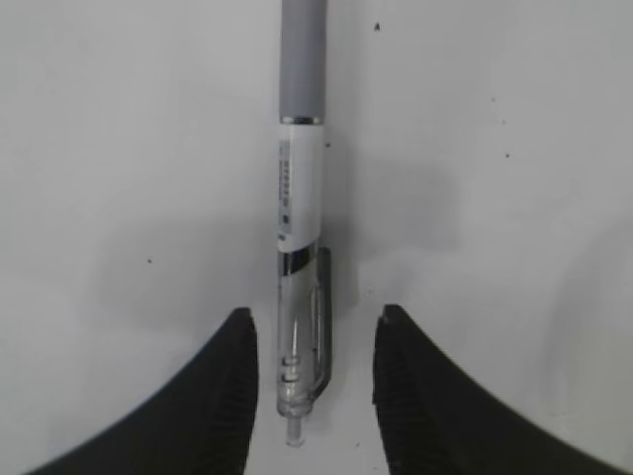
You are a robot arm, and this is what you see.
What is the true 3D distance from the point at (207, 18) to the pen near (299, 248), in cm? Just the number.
6.4
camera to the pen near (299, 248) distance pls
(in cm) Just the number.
12.8
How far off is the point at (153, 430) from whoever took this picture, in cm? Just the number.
7.0
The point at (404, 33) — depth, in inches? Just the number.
5.0
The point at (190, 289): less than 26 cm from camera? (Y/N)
Y
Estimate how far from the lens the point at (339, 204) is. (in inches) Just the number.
5.4
